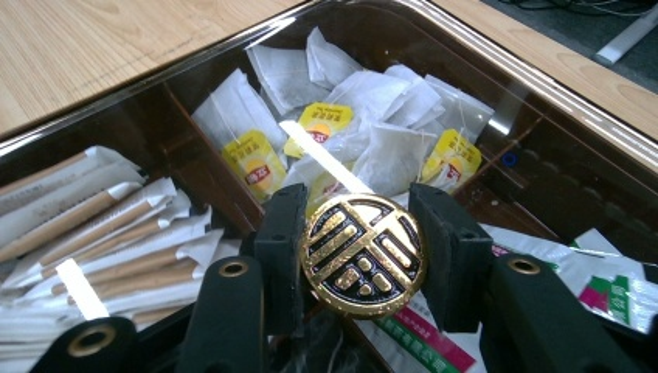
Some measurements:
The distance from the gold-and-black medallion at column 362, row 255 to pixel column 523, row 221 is 0.14 m.
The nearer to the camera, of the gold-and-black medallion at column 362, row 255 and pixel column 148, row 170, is the gold-and-black medallion at column 362, row 255.
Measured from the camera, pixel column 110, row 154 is 0.14 m away.
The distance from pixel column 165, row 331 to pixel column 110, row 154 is 0.11 m.
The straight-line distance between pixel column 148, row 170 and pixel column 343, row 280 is 0.15 m.
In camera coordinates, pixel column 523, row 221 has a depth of 0.18 m.
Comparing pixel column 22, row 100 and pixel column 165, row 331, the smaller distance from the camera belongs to pixel column 165, row 331.
